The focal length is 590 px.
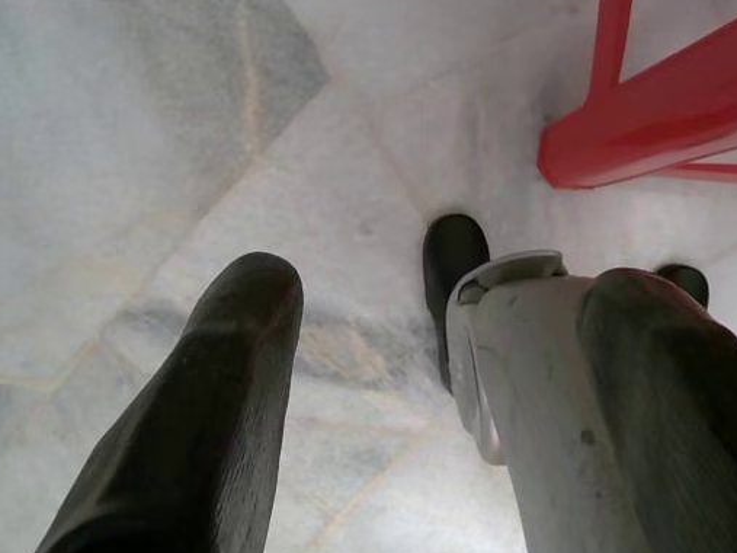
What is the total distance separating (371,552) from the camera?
0.69 metres

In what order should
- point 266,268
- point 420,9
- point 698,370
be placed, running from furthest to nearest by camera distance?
point 420,9
point 266,268
point 698,370

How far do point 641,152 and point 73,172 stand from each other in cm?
58.0

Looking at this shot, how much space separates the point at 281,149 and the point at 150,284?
0.21 metres

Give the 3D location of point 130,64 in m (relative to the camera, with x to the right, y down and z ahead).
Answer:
(-0.258, -0.230, 0.635)

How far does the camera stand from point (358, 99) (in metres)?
0.63

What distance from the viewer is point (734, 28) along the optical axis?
343 mm

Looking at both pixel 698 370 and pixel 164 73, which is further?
pixel 164 73

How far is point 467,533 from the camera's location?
2.245 feet

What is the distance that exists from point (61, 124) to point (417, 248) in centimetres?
41.3

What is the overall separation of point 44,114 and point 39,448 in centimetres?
37.8

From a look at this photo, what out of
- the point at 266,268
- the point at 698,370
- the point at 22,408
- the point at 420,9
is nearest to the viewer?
the point at 698,370

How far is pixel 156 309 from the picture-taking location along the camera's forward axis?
66.5 cm

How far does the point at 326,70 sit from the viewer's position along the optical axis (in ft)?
2.07

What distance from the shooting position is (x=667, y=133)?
1.378 feet

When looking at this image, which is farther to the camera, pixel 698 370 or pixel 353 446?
pixel 353 446

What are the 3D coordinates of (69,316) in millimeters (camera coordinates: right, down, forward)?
(-336, 44, 667)

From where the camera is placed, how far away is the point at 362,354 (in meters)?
0.66

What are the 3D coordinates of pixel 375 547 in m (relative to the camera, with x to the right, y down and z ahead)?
(0.009, 0.319, 0.687)

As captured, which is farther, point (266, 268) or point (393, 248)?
point (393, 248)

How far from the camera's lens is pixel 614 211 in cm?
63.3

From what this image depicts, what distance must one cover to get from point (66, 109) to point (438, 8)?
1.378 feet

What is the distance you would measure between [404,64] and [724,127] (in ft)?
1.14
